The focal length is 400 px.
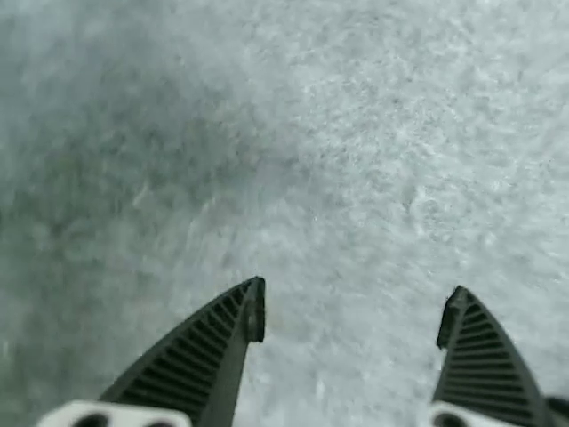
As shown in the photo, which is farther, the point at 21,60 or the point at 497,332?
the point at 21,60

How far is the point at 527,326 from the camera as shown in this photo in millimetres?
186

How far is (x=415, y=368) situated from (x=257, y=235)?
0.09 meters

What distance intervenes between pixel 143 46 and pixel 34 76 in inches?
2.02

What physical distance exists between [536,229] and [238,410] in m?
0.16

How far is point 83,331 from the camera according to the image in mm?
172

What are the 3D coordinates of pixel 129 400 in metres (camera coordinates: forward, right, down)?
(0.078, -0.032, 0.036)

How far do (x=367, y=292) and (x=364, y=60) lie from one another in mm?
111

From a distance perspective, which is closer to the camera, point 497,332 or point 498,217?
point 497,332

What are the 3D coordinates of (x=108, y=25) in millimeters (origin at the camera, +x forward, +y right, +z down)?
(190, -88, -89)

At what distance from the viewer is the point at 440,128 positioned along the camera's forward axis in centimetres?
19.4

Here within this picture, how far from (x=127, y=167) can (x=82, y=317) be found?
2.66 inches

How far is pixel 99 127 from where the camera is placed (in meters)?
0.18

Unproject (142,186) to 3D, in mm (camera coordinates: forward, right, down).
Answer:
(181, -69, -12)

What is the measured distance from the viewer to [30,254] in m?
0.17

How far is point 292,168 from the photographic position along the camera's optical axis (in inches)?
7.37

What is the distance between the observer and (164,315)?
6.90 inches

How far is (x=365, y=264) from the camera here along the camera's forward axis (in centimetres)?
18.4

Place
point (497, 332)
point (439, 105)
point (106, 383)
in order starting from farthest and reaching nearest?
point (439, 105) → point (106, 383) → point (497, 332)

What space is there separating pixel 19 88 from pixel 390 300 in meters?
0.20

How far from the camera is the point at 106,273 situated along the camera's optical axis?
17.6 cm

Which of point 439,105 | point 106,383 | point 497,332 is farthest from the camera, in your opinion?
point 439,105

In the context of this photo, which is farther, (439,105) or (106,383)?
(439,105)
